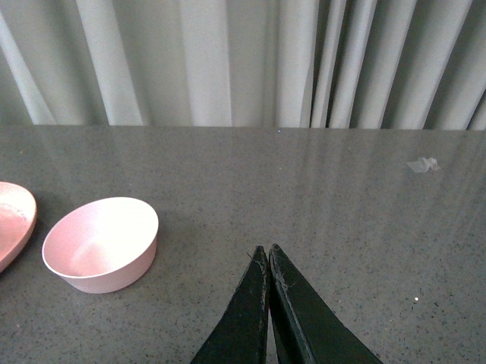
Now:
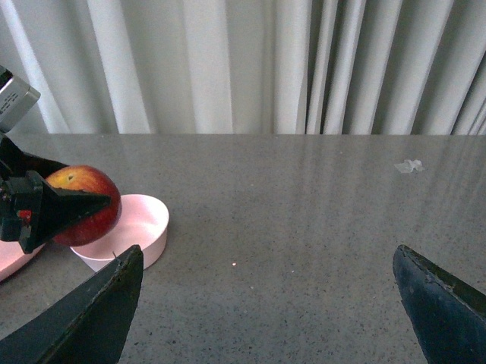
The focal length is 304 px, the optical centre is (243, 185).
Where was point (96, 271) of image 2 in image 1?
[75, 286]
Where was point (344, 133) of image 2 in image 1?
[352, 126]
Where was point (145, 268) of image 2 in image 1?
[133, 283]
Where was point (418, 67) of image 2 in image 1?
[436, 55]
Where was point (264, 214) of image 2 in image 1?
[266, 218]
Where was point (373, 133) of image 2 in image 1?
[383, 127]
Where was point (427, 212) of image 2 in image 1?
[445, 218]
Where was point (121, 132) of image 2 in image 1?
[111, 123]
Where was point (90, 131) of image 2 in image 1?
[78, 122]
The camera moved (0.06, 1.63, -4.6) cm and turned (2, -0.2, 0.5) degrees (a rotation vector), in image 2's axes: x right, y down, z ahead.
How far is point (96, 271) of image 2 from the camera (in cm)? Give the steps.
In image 1: (75, 286)
Lens distortion: small
With the camera's turn undone = (75, 286) rotated by (-2, 0.2, -0.5) degrees = (75, 299)
Shift in y = 299 - 271 = 28 px
Pixels from centre = 299 - 185 = 114 px
Depth = (focal length · move down - pixels from centre · move ahead) / shift = (304 · 1.63 - 114 · (-4.6)) / 28 = (495.52 - (-524.4)) / 28 = 1019.92 / 28 = 36.4 cm
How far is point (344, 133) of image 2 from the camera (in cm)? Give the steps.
In image 1: (352, 126)
Lens distortion: small
With the camera's turn undone = (352, 126) rotated by (-2, 0.2, -0.5) degrees = (352, 136)
Shift in x = 352 - 344 = 8 px, too small to triangulate
Depth by eye ≈ 70.0 cm
